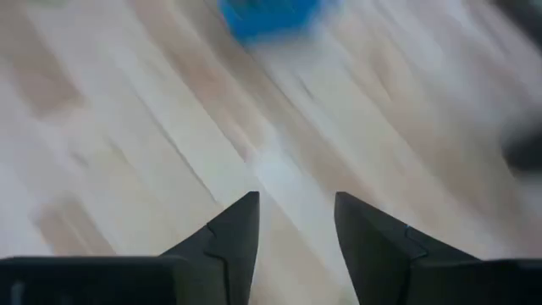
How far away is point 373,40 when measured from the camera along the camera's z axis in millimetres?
333

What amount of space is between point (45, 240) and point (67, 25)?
8.67 inches

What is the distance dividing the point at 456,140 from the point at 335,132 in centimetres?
14.2

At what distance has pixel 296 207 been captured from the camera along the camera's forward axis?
10.51 inches

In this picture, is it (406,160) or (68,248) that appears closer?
(68,248)

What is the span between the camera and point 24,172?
247 mm

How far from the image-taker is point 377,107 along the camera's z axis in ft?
1.012

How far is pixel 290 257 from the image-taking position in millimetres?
253

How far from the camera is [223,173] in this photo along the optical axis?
268 mm

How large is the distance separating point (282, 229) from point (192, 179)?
9.7 cm

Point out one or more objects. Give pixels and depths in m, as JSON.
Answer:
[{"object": "bin", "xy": [271, 17], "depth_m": 0.260}]

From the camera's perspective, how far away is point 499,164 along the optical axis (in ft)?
1.005

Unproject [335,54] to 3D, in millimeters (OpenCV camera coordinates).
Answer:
(75, -116, 321)

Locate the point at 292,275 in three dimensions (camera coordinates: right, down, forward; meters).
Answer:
(0.019, 0.110, 0.249)

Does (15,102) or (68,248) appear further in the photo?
(15,102)

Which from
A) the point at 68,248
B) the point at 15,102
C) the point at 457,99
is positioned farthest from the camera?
the point at 457,99

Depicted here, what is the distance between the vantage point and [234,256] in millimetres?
64

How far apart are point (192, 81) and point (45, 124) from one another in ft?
0.474
